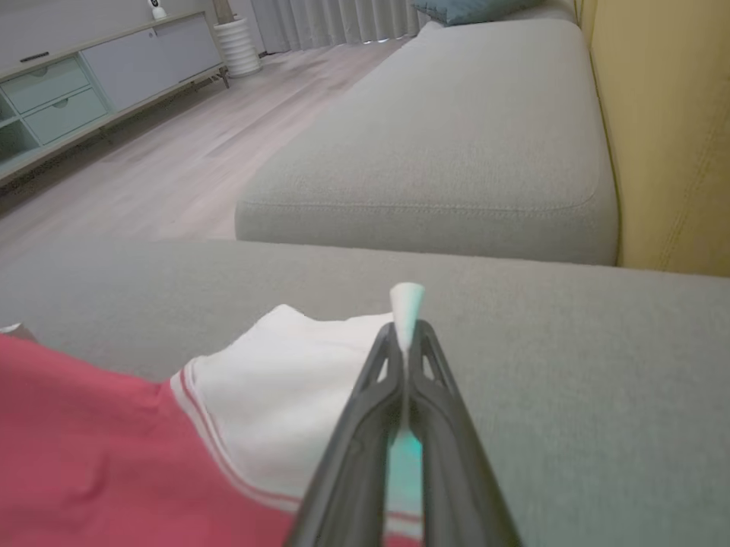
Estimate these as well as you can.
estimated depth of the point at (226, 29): 299.0cm.
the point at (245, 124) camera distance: 213.9cm.
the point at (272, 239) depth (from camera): 58.2cm.
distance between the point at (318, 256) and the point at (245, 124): 202.3cm.
